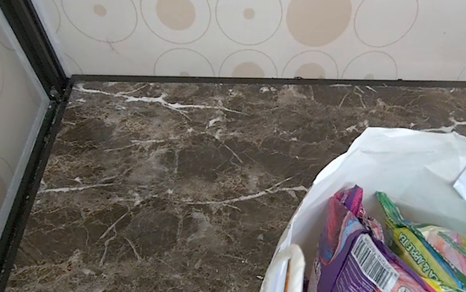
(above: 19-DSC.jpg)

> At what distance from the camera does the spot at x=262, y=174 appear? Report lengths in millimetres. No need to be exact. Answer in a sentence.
The spot at x=262, y=174 is at a depth of 542 mm.
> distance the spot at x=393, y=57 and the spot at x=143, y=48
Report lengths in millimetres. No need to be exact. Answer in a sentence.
Going straight from the spot at x=393, y=57 to the spot at x=143, y=48 covers 432 mm.
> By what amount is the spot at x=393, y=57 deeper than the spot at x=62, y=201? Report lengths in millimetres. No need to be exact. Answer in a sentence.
Measured from the camera, the spot at x=393, y=57 sits behind the spot at x=62, y=201 by 131 mm.
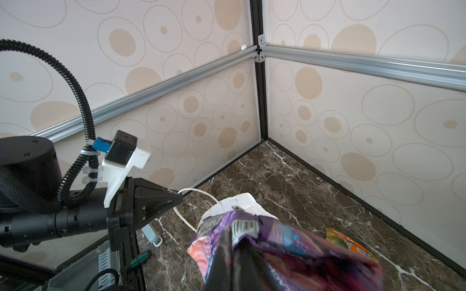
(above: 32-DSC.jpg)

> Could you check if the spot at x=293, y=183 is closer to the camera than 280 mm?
Nope
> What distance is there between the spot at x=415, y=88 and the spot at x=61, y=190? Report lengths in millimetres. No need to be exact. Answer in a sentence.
Measured in 3D, the distance from the spot at x=415, y=88 to the spot at x=61, y=190 is 642 mm.
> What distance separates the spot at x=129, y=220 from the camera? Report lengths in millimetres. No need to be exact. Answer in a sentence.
From the lens, the spot at x=129, y=220 is about 219 mm away.
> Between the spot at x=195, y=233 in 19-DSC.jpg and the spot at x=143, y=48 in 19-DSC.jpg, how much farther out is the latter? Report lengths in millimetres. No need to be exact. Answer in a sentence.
Subtracting the depth of the spot at x=195, y=233 in 19-DSC.jpg from that of the spot at x=143, y=48 in 19-DSC.jpg gives 172 mm.
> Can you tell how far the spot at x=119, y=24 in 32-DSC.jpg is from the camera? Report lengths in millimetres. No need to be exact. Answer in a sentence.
The depth at the spot at x=119, y=24 in 32-DSC.jpg is 406 mm.
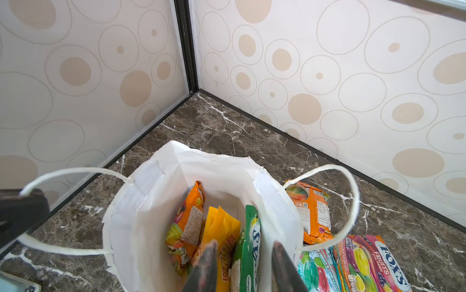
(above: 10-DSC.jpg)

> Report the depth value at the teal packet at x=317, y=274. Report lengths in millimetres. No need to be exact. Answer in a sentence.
The distance between the lens and the teal packet at x=317, y=274 is 371 mm.
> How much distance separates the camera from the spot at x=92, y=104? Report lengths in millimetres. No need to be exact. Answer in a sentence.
The spot at x=92, y=104 appears at a camera distance of 490 mm.
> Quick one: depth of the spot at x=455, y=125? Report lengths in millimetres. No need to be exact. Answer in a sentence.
Relative to the camera, the spot at x=455, y=125 sits at a depth of 379 mm.
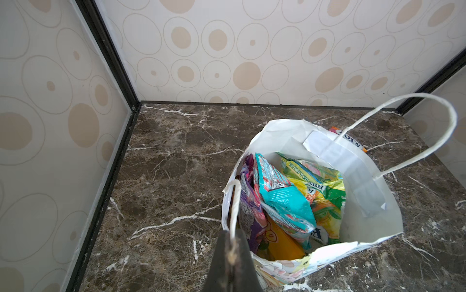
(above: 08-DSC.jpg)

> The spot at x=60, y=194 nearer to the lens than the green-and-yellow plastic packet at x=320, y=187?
Nope
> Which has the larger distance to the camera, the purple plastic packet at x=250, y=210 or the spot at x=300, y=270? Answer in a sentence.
Ranking the purple plastic packet at x=250, y=210 and the spot at x=300, y=270 by depth, the farther comes out as the purple plastic packet at x=250, y=210.
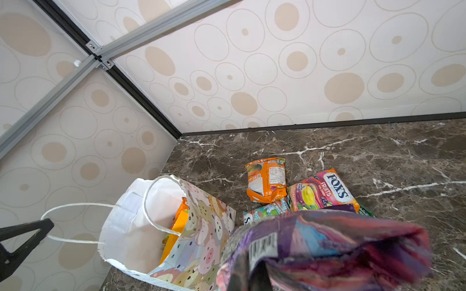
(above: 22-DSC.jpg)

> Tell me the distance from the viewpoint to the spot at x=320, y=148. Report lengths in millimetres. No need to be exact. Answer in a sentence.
The estimated depth of the spot at x=320, y=148 from the camera is 579 mm.
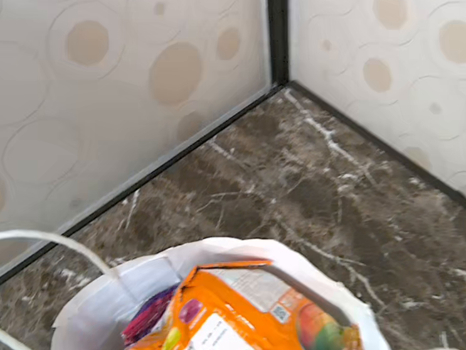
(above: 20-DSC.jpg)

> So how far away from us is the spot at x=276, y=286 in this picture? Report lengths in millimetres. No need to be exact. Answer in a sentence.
The depth at the spot at x=276, y=286 is 323 mm.
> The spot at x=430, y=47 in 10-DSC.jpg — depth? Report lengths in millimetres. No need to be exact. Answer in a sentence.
The distance between the lens and the spot at x=430, y=47 in 10-DSC.jpg is 331 mm.
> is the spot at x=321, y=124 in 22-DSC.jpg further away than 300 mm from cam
Yep
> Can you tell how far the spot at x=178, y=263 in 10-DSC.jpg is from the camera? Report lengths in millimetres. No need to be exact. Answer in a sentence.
The range from the camera to the spot at x=178, y=263 in 10-DSC.jpg is 327 mm.
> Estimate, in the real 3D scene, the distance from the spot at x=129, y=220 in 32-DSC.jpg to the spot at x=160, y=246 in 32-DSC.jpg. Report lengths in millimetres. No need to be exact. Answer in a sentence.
The Euclidean distance from the spot at x=129, y=220 in 32-DSC.jpg to the spot at x=160, y=246 in 32-DSC.jpg measures 459 mm.
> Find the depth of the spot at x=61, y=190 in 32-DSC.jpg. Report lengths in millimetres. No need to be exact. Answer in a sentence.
The picture puts the spot at x=61, y=190 in 32-DSC.jpg at a depth of 189 mm.
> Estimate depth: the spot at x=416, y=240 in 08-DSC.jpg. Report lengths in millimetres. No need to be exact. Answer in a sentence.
Relative to the camera, the spot at x=416, y=240 in 08-DSC.jpg sits at a depth of 434 mm.
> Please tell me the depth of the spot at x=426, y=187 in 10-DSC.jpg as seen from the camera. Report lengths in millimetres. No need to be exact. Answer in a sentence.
Seen from the camera, the spot at x=426, y=187 in 10-DSC.jpg lies at a depth of 502 mm.
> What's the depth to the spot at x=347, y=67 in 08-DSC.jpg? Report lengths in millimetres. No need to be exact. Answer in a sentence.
The camera sees the spot at x=347, y=67 in 08-DSC.jpg at a depth of 610 mm.
